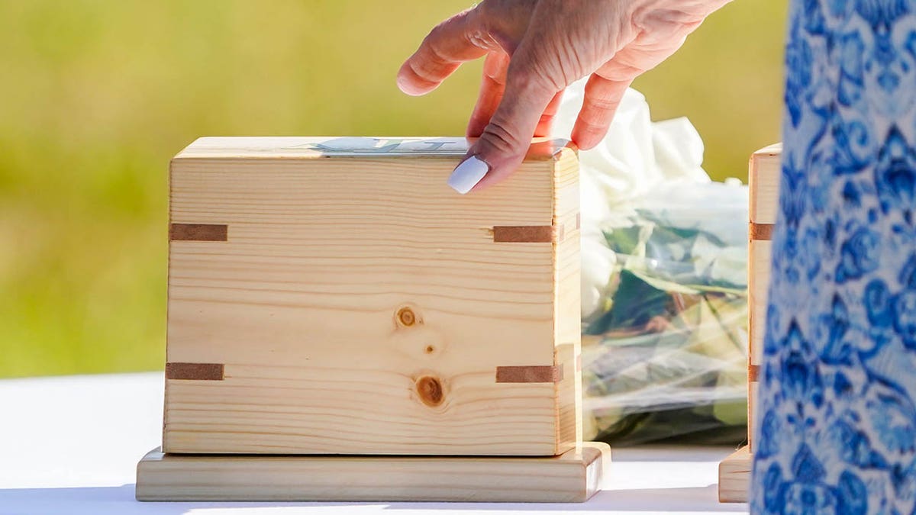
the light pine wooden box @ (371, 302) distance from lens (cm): 85.2
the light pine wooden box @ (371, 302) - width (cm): 18.0
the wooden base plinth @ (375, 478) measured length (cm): 20.5
